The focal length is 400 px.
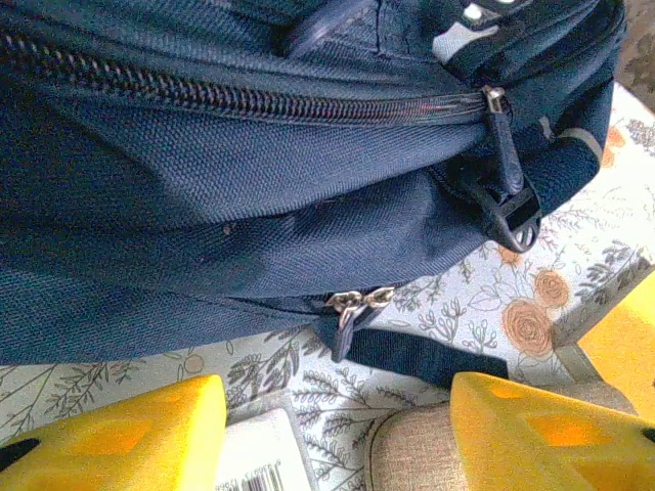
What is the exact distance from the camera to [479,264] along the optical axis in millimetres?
272

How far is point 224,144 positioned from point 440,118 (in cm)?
7.4

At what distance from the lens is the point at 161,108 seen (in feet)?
0.276

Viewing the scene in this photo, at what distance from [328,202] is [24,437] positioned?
0.085 m

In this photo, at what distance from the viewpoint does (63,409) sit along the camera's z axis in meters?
0.173

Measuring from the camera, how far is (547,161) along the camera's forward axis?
0.178 m

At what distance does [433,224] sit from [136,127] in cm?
9.9

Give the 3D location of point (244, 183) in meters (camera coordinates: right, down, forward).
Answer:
(-0.021, -0.015, 0.097)

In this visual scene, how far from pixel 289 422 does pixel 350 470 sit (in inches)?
1.50

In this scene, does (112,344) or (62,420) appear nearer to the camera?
(62,420)

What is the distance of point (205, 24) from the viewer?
0.087 m

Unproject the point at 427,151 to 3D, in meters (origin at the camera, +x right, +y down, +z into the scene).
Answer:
(0.031, -0.031, 0.130)

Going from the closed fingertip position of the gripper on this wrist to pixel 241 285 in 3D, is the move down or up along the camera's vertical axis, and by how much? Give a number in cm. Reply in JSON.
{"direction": "up", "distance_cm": 2.4}

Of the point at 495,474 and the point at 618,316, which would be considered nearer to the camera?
the point at 495,474

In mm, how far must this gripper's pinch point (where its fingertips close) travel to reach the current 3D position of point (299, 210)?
49

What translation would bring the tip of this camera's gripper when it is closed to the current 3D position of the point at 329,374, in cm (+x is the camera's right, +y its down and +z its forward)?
(-0.3, 3.4, 11.7)

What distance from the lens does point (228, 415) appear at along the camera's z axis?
0.619 ft

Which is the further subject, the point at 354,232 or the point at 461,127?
the point at 461,127

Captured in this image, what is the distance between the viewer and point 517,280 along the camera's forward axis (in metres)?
0.274

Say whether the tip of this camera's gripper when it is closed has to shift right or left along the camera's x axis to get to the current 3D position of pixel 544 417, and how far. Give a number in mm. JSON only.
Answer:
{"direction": "right", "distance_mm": 36}

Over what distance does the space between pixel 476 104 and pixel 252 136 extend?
0.286ft

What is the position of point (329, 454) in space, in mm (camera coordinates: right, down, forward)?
(-1, 102, 193)

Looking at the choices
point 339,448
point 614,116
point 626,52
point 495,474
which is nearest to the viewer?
point 495,474

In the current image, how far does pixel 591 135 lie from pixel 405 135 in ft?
0.436

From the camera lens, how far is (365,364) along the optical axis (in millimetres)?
216

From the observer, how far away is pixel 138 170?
86mm

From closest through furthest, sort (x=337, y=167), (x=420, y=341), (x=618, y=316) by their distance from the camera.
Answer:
(x=337, y=167) < (x=420, y=341) < (x=618, y=316)
